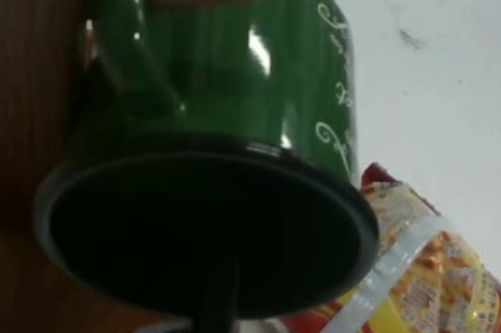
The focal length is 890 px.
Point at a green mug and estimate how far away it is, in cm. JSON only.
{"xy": [212, 145], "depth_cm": 20.6}
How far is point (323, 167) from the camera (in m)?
0.22
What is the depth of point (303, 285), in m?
0.26
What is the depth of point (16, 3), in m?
0.20
